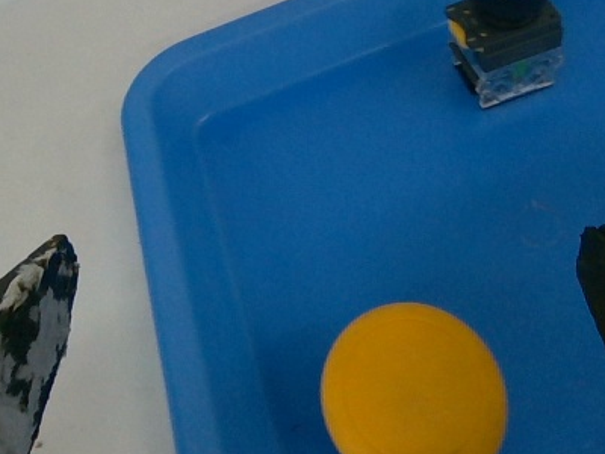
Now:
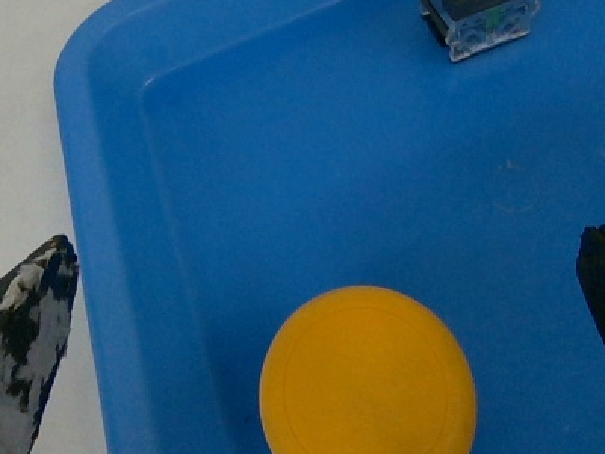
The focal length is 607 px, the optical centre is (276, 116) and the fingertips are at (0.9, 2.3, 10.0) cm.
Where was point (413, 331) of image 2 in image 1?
[452, 340]
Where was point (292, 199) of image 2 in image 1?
[336, 228]
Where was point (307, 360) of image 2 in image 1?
[363, 363]
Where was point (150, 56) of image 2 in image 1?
[205, 97]
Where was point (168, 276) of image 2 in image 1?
[224, 296]
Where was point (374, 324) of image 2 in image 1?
[420, 333]
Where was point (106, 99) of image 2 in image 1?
[167, 134]
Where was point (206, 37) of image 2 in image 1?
[256, 80]
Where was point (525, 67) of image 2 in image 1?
[549, 114]
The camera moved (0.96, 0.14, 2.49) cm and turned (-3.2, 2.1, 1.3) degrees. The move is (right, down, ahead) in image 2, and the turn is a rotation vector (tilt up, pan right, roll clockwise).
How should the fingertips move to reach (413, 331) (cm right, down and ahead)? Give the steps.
In image 1: (452, 340)
Lens distortion: small
Without the rotation = (452, 340) rotated by (3.2, -2.1, -1.3) degrees = (430, 297)
Parallax in y = 297 - 331 = -34 px
Pixels from centre = 297 - 116 = 181 px
Depth = (focal length * move down - pixels from centre * move ahead) / parallax = (607 * 0.14 - 181 * 2.49) / (-34) = (84.98 - 450.69) / (-34) = -365.71 / (-34) = 10.8 cm
Right of the camera = (x - centre x) * depth / focal length = (413 - 276) * 10.8 / 607 = 2.4 cm
Down from the camera = (y - centre y) * depth / focal length = (331 - 116) * 10.8 / 607 = 3.8 cm
Offset = (right, down, depth) - fingertips = (2.4, 3.8, 10.8) - (0.9, 2.3, 10.0) = (1.5, 1.5, 0.8) cm
Would closing now pinch that exact spot? no
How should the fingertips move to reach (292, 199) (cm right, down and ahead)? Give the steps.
In image 1: (336, 228)
Lens distortion: small
Without the rotation = (336, 228) rotated by (3.2, -2.1, -1.3) degrees = (315, 192)
Parallax in x = 315 - 292 = 23 px
Pixels from centre = 315 - 276 = 39 px
Depth = (focal length * move right - pixels from centre * move ahead) / parallax = (607 * 0.96 - 39 * 2.49) / 23 = (582.72 - 97.11) / 23 = 485.61 / 23 = 21.1 cm
Right of the camera = (x - centre x) * depth / focal length = (292 - 276) * 21.1 / 607 = 0.6 cm
Down from the camera = (y - centre y) * depth / focal length = (199 - 116) * 21.1 / 607 = 2.9 cm
Offset = (right, down, depth) - fingertips = (0.6, 2.9, 21.1) - (0.9, 2.3, 10.0) = (-0.3, 0.6, 11.1) cm
Would closing now pinch that exact spot? no
